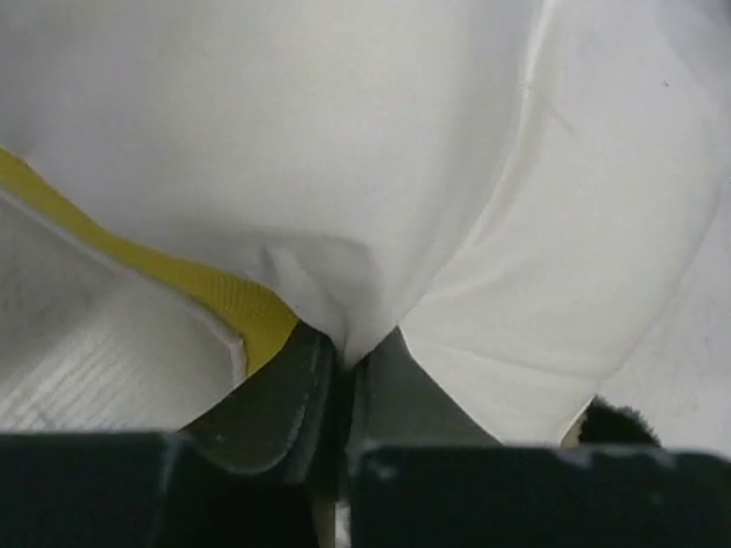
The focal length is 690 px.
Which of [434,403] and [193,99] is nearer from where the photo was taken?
[434,403]

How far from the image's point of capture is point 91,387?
0.18 m

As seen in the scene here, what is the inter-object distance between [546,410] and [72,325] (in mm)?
186

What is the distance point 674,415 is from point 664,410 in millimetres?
15

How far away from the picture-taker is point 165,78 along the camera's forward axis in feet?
0.53

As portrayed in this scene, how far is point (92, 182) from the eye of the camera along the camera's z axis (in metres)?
0.16

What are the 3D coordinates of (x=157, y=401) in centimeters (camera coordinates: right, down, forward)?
(-5.8, 3.6, 19.6)

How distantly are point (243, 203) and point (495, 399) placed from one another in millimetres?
141

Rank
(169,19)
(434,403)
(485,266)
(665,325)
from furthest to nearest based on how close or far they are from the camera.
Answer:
1. (665,325)
2. (485,266)
3. (169,19)
4. (434,403)

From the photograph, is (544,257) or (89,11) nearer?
(89,11)

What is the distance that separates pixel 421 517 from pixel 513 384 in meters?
0.25

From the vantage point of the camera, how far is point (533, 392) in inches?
10.90

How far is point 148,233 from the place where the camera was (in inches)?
6.59

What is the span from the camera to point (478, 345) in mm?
258

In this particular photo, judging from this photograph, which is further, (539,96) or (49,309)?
(539,96)

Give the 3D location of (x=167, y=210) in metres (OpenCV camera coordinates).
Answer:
(-0.047, -0.015, 0.164)

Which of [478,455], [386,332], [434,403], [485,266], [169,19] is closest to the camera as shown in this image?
[478,455]

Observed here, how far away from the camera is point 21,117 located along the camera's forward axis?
6.01 inches

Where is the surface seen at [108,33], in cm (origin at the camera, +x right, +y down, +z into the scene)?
(-5.9, -5.6, 15.6)

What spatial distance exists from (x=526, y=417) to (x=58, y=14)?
0.21 meters

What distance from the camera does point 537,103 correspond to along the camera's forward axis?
26.1 cm

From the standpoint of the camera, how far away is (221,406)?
0.09m
